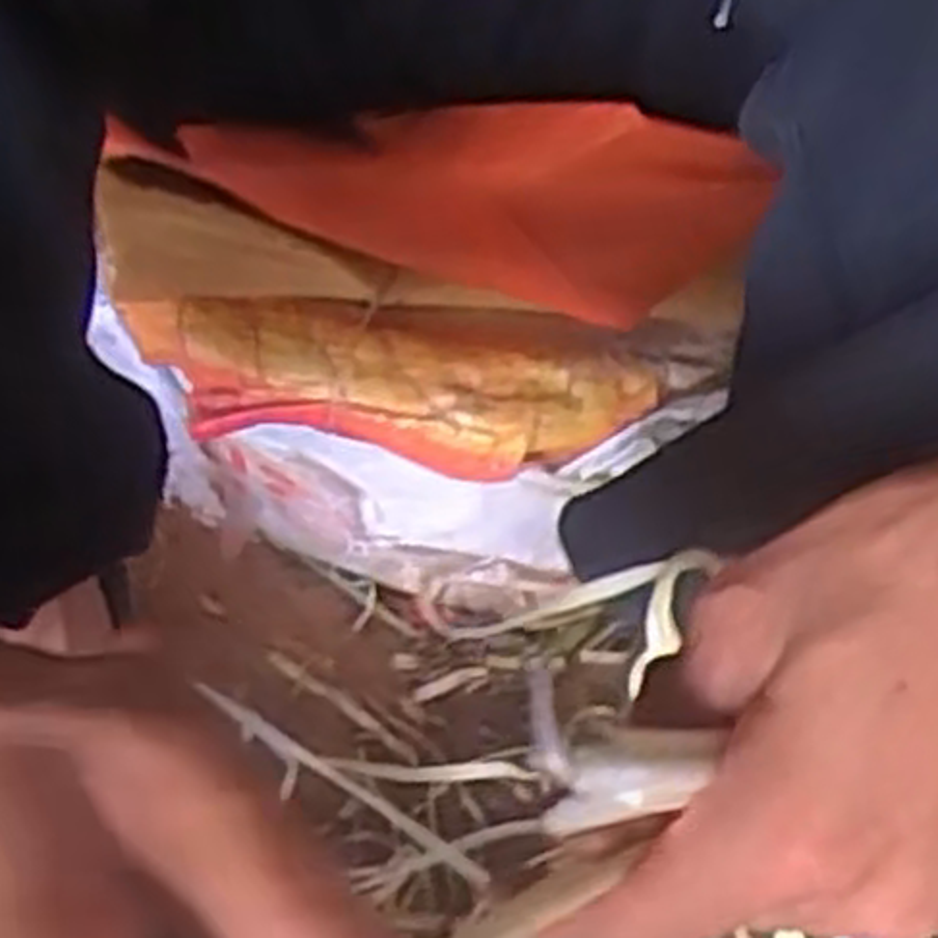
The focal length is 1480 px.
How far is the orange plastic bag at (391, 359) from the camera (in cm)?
55.8
